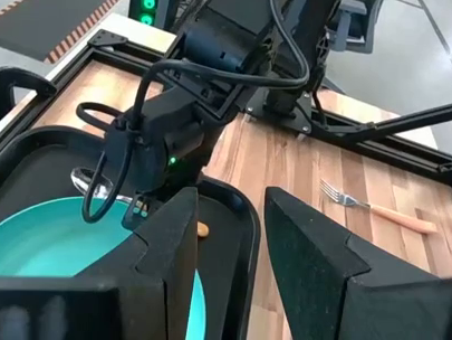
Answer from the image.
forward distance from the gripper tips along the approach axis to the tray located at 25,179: 12.9 inches
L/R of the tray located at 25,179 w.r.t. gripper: left
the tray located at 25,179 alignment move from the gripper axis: left 9.6 inches and down 6.0 inches
